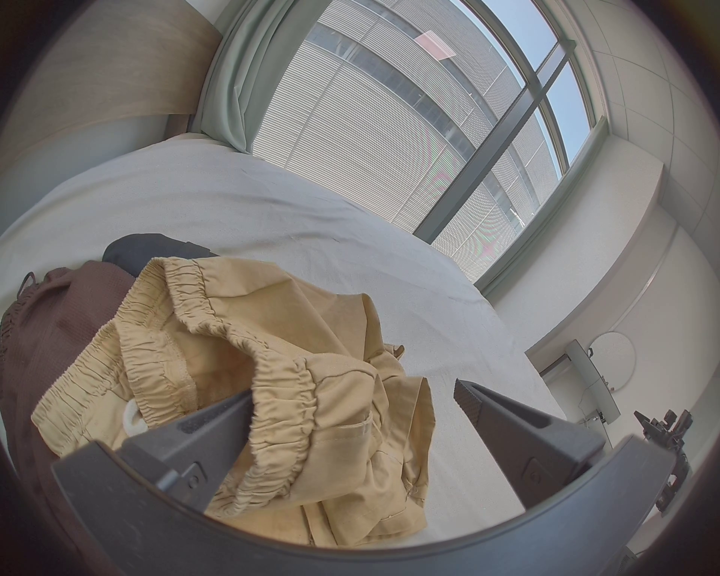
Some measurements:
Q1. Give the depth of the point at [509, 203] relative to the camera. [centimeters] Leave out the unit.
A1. 136.9

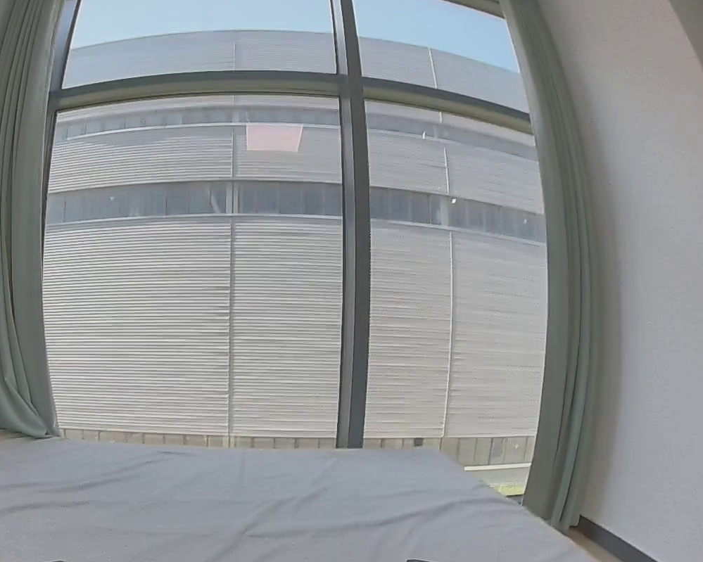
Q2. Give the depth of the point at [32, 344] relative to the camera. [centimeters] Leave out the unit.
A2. 106.4

